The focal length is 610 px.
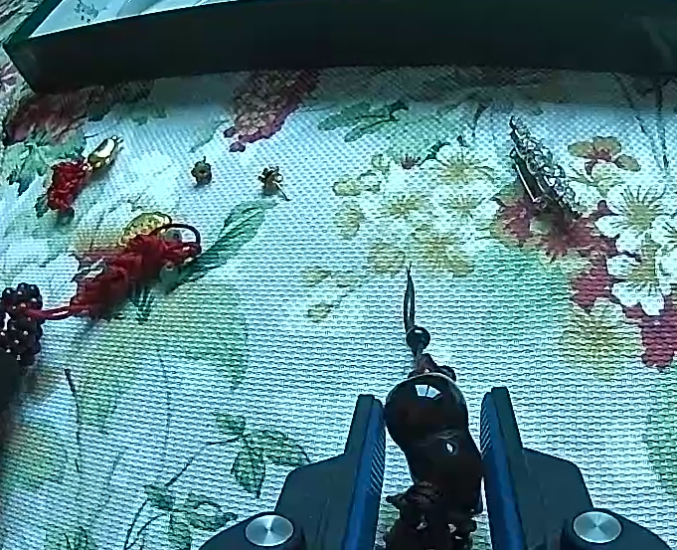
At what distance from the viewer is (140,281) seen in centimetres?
19.7

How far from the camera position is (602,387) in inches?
5.51

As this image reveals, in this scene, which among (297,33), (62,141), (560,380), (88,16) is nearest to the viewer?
(560,380)

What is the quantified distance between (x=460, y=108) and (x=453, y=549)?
0.149 meters

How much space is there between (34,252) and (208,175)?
0.265 ft

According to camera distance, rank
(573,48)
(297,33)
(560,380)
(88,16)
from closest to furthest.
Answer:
(560,380)
(573,48)
(297,33)
(88,16)

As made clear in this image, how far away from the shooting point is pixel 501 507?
8.6 cm

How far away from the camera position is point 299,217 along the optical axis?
0.646 feet

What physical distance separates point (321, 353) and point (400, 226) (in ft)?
0.152

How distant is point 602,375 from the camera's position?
0.141 metres

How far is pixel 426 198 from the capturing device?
0.188 metres

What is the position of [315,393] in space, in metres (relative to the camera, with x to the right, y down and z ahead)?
(-0.006, 0.031, 0.161)

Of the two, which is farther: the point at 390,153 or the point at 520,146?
the point at 390,153

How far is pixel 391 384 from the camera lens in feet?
0.513

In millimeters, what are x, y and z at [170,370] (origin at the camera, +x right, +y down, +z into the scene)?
(-51, 28, 177)

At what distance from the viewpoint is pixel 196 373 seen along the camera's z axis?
174 mm

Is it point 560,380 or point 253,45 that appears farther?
point 253,45

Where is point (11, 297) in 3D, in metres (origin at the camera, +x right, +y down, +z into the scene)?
(-0.112, 0.008, 0.186)

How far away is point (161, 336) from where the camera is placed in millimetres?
185

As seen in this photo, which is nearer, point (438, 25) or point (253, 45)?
point (438, 25)

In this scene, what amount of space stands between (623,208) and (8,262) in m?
0.231

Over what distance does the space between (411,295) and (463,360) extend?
2.5 centimetres

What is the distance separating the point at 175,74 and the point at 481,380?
0.200 metres
